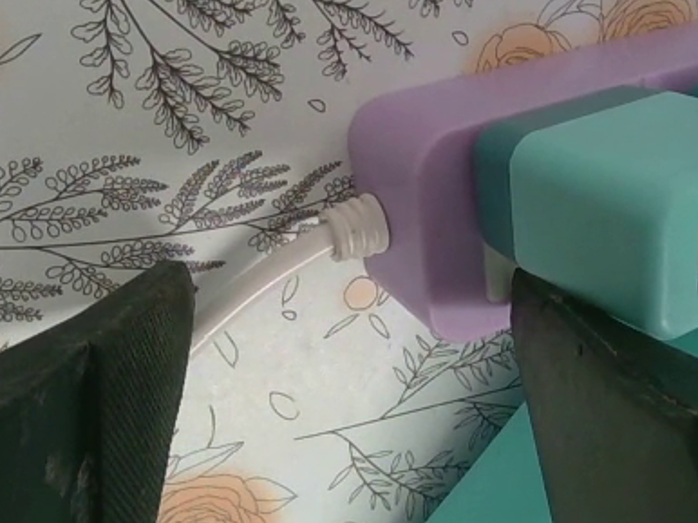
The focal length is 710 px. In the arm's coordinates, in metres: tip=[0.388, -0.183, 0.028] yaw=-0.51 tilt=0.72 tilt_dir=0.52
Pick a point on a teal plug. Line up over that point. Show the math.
Teal plug: pixel (668, 207)
Where the gripper would land: (334, 266)
Offset right in the image ≈ 0.022 m
Offset up in the image ≈ 0.030 m
Image right, in the arm's axes = (cos(yaw), sin(yaw)) = (cos(-0.51), sin(-0.51)) = (0.873, -0.488)
Image up, in the arm's axes = (-sin(yaw), cos(yaw)) = (0.488, 0.873)
Move = offset right × image right + offset up × image up = 0.022 × (0.873, -0.488) + 0.030 × (0.488, 0.873) = (0.034, 0.015) m
Goal = tip + move = (0.388, -0.183) + (0.034, 0.015) = (0.422, -0.168) m
Distance to move = √(0.034² + 0.015²) = 0.037 m
Already lined up (within 0.02 m)? 0.037 ≥ 0.02, so no
